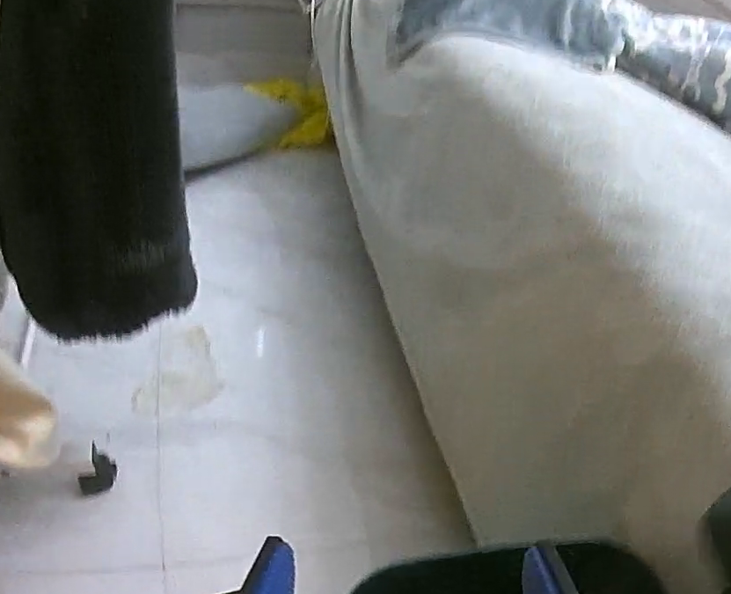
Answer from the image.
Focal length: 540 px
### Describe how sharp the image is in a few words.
Soft and somewhat blurry.

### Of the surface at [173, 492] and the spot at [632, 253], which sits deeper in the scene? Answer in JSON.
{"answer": "surface at [173, 492]"}

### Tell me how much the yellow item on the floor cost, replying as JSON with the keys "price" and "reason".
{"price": null, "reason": "The photo doesn't show what it cost."}

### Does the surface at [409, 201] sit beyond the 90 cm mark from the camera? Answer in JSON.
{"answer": false}

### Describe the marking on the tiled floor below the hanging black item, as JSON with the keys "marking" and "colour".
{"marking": "irregular stain-like patch", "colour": "pale beige"}

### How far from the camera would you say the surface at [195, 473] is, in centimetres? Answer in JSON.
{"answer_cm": 59.7}

